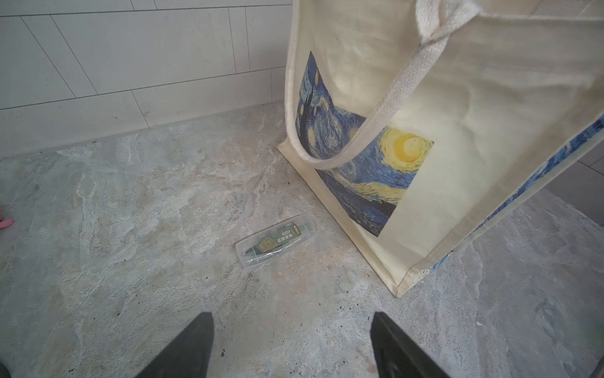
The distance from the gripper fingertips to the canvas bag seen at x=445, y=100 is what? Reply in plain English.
Estimated at 0.178 m.

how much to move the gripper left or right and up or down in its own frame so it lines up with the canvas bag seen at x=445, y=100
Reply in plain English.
You'd move 0.115 m right and 0.078 m up.

